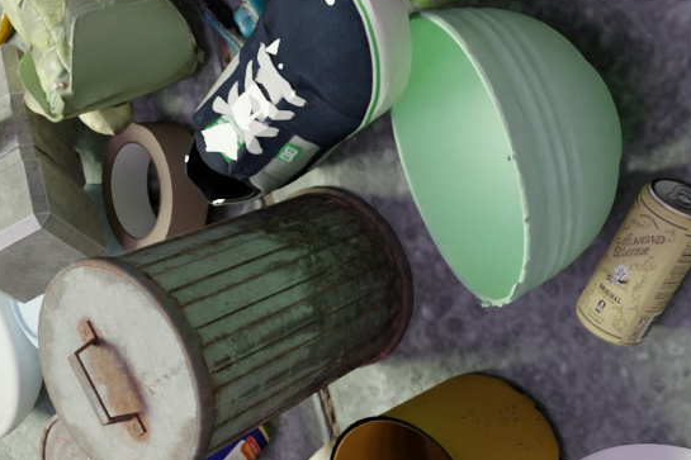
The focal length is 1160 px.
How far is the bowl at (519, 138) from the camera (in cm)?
57.6
